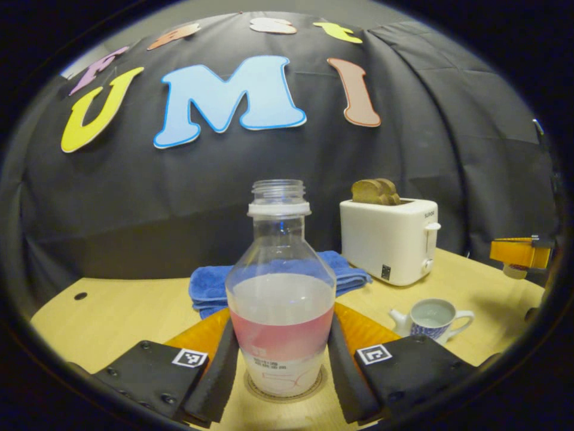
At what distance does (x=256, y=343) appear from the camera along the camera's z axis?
8.0 cm

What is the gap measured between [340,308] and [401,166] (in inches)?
18.15

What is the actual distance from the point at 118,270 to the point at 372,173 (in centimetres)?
81.1

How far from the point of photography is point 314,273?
90 millimetres

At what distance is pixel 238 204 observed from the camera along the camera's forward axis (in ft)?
1.39

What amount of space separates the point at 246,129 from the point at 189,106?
0.17m

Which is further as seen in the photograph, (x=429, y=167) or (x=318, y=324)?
(x=429, y=167)

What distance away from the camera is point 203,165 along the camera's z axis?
39.8 centimetres

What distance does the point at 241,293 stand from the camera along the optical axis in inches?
3.25

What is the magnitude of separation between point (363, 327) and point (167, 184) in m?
0.48

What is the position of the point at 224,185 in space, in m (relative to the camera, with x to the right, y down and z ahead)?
(-0.141, -0.079, 0.412)

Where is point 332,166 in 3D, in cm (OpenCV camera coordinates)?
(11.2, -13.5, 44.4)

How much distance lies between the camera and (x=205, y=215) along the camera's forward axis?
416 mm

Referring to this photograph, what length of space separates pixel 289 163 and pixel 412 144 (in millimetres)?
338

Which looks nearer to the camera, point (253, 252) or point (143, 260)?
point (253, 252)

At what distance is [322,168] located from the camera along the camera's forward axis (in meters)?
0.44

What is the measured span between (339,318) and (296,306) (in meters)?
0.05

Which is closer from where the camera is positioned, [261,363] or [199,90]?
[261,363]

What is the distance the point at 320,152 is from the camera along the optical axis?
1.436ft

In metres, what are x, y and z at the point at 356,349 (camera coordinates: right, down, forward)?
(0.033, 0.068, 0.061)

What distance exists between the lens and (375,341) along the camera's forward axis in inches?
2.72
